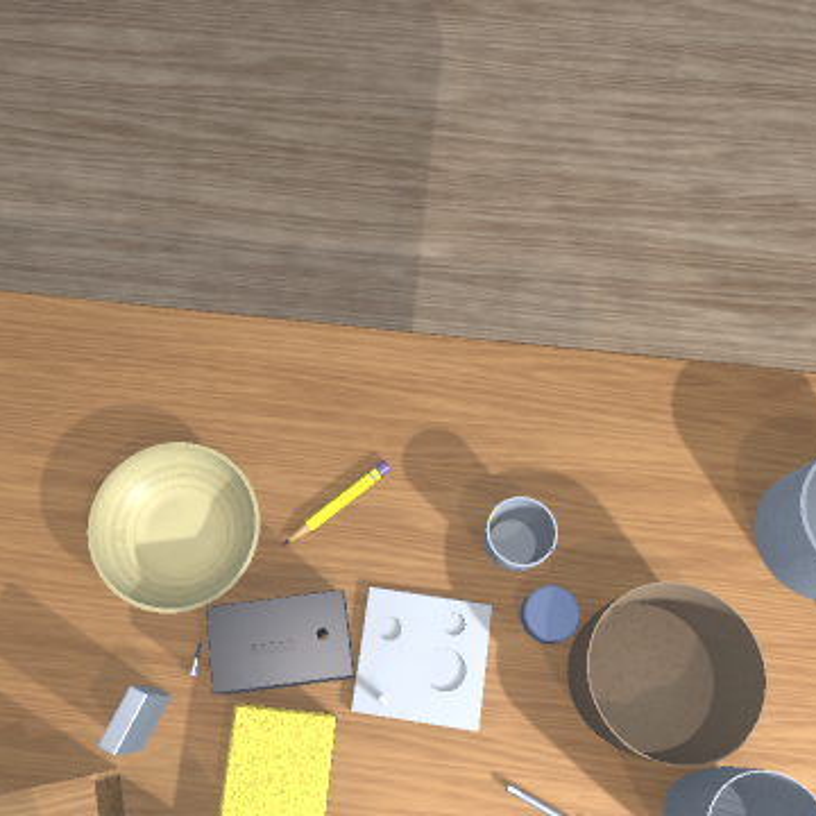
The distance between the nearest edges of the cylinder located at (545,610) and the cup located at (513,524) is 0.6 in.
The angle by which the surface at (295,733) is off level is 0 degrees.
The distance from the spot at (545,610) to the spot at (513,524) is 2.5 in.
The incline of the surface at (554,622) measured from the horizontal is 0 degrees.
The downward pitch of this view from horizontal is 72 degrees.
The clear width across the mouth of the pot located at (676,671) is 4.0 in.
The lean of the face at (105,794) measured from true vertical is 1 degree.
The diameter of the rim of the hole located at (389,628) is 0.6 in.
